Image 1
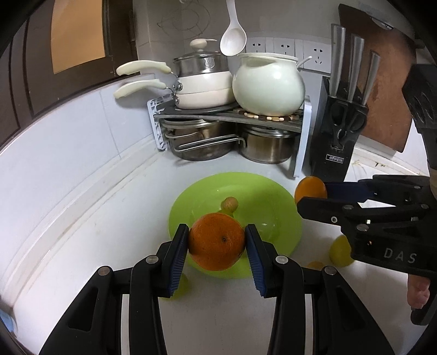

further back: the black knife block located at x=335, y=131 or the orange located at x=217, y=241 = the black knife block
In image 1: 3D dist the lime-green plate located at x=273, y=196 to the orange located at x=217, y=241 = 22.5 cm
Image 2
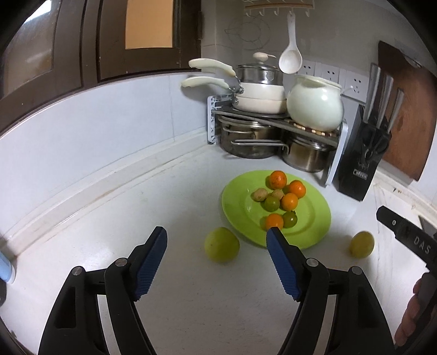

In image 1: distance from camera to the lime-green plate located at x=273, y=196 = 29.7 cm
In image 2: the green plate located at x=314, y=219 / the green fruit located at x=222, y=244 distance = 18.9 cm
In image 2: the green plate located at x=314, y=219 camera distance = 27.4 cm
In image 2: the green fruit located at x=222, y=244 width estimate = 4.7 cm
